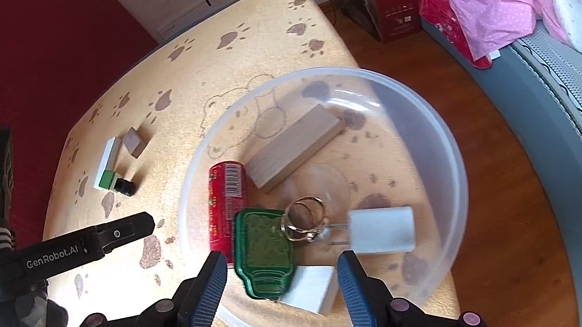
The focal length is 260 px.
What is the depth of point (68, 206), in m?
0.40
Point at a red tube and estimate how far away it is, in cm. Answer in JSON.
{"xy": [226, 205], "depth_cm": 20.0}
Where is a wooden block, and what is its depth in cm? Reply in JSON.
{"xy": [295, 151], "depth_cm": 21.1}
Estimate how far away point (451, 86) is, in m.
0.90
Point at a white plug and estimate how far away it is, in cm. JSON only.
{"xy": [382, 230], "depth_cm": 15.5}
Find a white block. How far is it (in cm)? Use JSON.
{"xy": [311, 290], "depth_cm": 15.3}
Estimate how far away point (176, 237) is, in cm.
24.6
